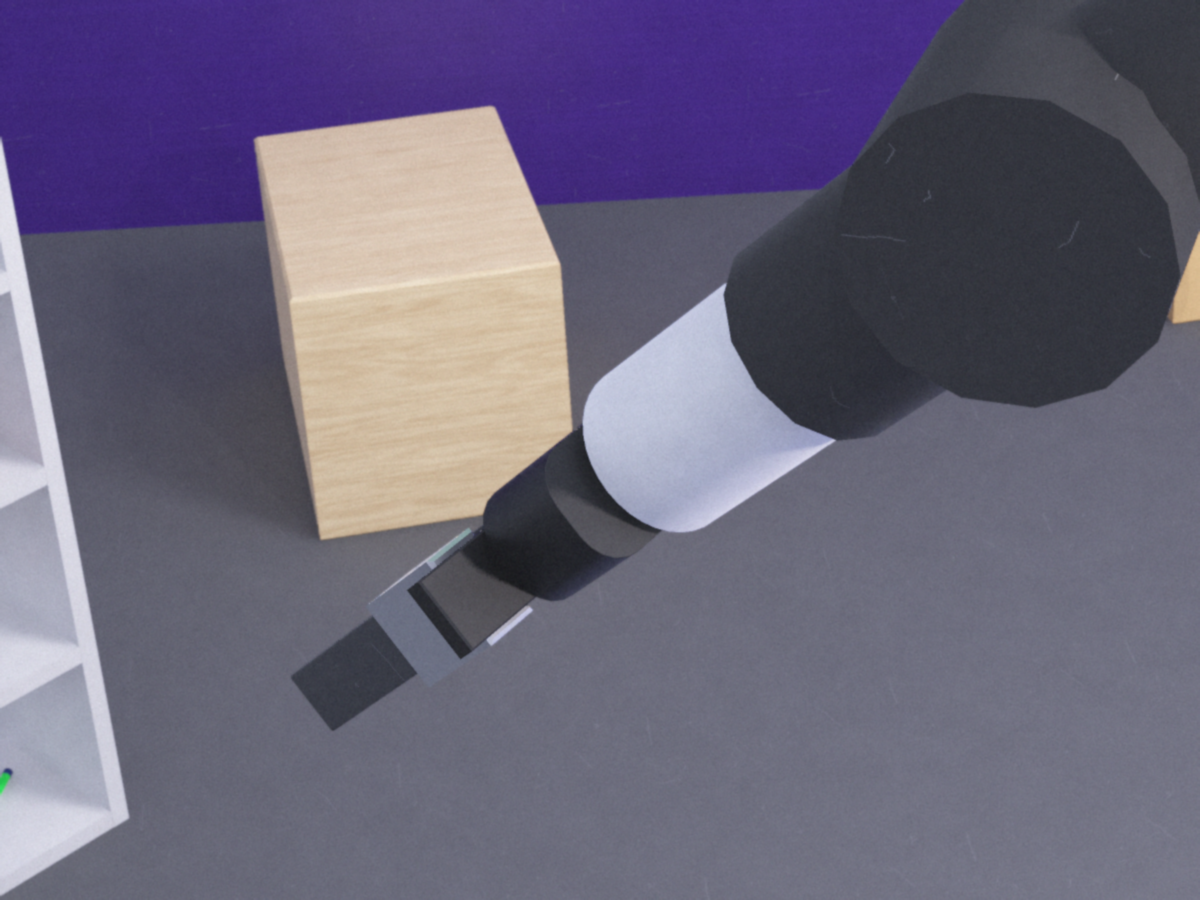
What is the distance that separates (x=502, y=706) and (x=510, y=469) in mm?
366

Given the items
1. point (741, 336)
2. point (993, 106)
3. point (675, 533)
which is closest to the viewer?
point (993, 106)

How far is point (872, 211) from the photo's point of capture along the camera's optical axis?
482mm

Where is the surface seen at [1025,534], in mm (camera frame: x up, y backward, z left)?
(-92, -2896, -461)

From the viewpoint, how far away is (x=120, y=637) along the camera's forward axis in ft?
9.272

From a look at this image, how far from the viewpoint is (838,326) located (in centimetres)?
51.9

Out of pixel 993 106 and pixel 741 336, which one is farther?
pixel 741 336

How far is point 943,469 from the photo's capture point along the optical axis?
9.906 feet

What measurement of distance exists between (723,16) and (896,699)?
1199 mm

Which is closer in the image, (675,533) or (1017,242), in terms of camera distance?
(1017,242)

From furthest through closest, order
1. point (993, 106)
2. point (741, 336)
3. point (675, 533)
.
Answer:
point (675, 533)
point (741, 336)
point (993, 106)

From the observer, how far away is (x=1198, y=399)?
10.233ft

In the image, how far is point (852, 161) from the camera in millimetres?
3633

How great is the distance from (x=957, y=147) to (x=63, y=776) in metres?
2.229

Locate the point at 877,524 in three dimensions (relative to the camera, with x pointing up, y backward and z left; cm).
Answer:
(-8.2, -293.0, -30.4)

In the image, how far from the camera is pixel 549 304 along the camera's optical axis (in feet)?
9.412

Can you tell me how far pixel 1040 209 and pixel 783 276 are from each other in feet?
0.236

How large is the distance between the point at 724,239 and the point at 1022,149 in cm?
308.5

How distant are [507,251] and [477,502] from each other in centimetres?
29.3

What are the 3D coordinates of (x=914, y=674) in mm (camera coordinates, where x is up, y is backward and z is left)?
(-226, -2690, -317)

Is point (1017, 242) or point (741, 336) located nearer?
point (1017, 242)

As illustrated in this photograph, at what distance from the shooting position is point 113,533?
3.003m

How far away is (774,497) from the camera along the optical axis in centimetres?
298.9
